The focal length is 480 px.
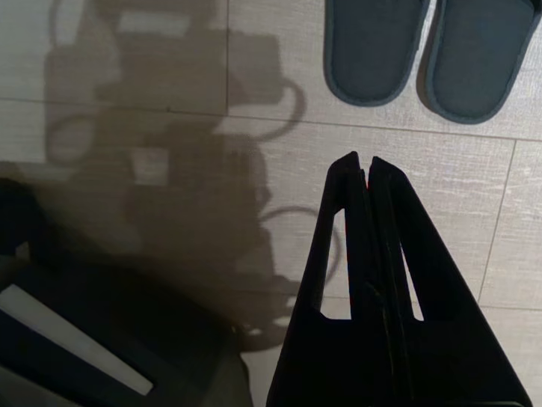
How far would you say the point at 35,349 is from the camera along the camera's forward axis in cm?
30.6

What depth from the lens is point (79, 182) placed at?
20.44 inches

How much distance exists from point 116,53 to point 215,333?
0.314m

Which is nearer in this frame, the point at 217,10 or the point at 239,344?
the point at 217,10

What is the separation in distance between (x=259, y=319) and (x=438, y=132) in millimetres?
292

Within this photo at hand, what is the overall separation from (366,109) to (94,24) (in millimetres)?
261

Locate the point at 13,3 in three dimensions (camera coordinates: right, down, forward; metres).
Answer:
(-0.229, -0.179, 0.451)

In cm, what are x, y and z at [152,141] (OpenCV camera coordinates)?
(-11.6, -6.3, 49.3)

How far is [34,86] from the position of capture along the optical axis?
1.579 ft

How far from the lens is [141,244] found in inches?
21.36

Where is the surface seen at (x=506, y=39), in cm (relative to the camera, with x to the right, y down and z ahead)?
(20.6, -14.4, 39.6)

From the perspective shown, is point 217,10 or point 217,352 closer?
point 217,10

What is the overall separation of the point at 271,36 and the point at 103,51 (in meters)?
0.156

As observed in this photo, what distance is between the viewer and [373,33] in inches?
16.22

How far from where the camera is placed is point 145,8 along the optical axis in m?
0.440

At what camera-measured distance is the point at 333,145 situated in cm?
47.3

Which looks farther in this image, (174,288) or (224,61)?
(174,288)

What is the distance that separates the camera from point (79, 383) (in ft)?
1.018

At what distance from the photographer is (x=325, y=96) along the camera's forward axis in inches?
17.91

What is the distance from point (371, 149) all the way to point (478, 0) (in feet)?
0.541

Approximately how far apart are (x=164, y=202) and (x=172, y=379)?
0.203m
